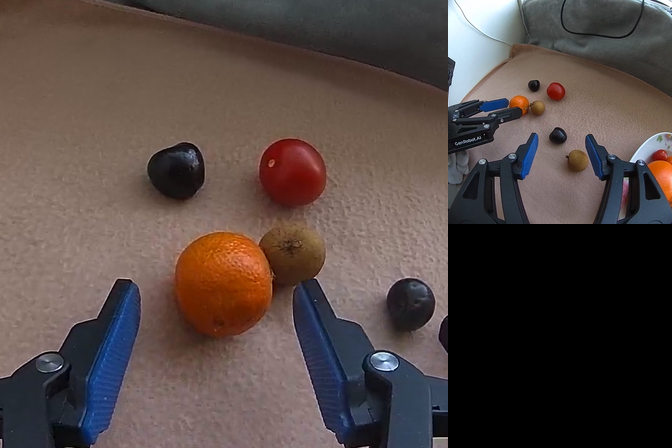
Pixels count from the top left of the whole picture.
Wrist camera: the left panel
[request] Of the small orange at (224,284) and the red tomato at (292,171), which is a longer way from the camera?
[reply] red tomato
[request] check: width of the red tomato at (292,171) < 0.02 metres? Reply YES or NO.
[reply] NO
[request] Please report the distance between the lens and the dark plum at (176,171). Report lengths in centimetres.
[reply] 16.2
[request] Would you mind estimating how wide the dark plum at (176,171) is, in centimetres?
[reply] 2.5
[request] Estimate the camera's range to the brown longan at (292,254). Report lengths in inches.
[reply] 5.7
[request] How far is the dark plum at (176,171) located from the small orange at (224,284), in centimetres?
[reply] 6.1
